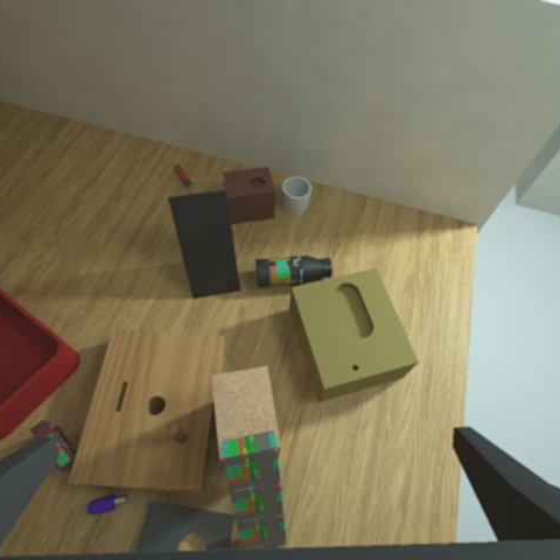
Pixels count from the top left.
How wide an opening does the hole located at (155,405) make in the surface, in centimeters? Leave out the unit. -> 2.2
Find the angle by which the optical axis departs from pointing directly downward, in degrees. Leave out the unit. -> 30
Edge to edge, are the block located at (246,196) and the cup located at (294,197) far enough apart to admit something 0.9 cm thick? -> yep
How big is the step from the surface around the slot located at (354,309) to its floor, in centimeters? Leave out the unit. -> 1.2
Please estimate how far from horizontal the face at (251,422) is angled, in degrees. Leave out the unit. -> 0
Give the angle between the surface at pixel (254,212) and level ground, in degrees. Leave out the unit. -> 90
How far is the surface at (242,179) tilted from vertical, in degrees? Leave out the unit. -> 90
